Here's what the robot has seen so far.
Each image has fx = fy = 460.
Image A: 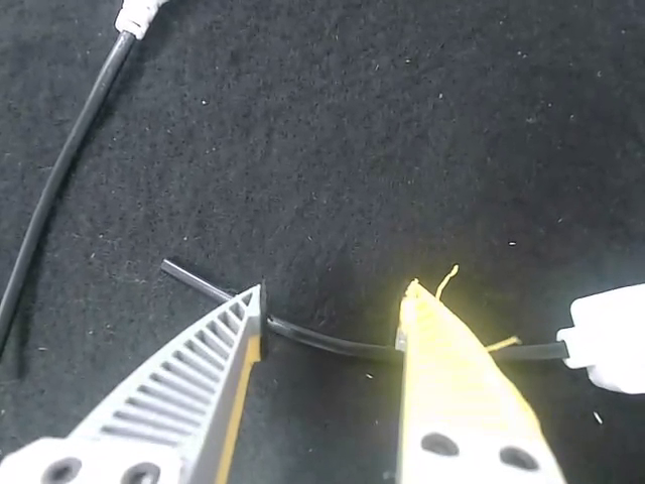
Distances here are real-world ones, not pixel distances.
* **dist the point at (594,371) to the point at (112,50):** 19.0cm
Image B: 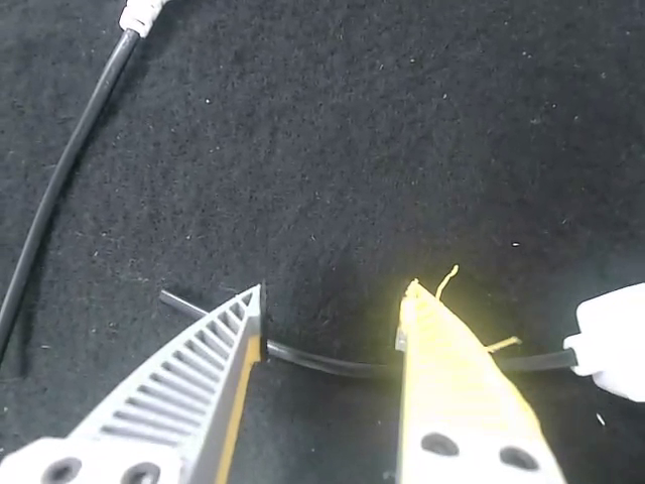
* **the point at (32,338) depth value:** 15.3cm
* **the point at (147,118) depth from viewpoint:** 16.6cm
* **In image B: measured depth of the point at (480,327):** 14.7cm
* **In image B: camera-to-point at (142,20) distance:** 16.5cm
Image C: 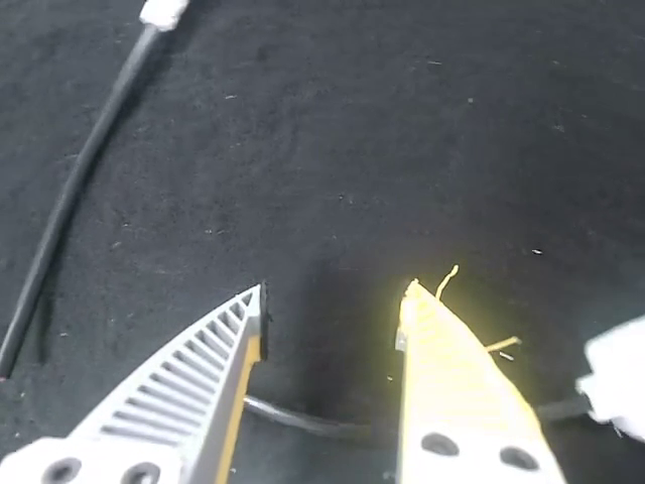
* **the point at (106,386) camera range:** 15.0cm
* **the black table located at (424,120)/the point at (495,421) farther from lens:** The black table located at (424,120)
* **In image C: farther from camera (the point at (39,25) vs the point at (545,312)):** The point at (39,25)
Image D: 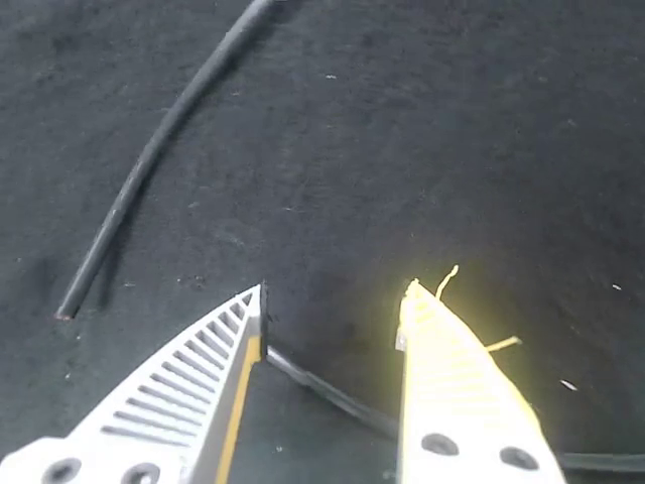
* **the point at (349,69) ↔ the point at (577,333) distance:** 11.6cm
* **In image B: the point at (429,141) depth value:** 15.9cm
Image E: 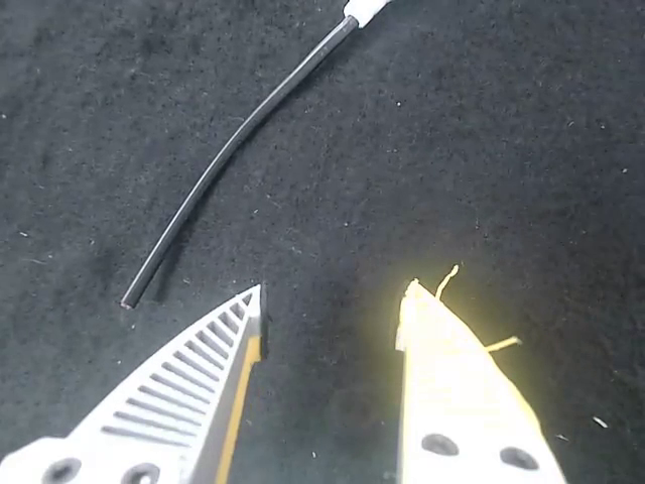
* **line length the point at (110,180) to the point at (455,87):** 13.2cm
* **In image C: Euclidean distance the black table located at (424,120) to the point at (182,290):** 10.2cm
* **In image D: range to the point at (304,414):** 14.3cm
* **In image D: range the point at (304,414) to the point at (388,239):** 6.2cm
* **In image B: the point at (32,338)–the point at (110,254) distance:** 3.7cm
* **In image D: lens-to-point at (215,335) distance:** 10.6cm
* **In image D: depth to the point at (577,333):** 14.5cm
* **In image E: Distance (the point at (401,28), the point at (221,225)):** 10.1cm
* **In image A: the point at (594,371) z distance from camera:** 13.4cm
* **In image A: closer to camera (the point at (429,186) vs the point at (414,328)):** The point at (414,328)
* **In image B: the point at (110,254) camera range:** 15.7cm
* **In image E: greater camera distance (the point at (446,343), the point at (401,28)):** The point at (401,28)
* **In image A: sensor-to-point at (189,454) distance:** 7.3cm
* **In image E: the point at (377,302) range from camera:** 15.6cm
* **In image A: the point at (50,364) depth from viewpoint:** 15.1cm
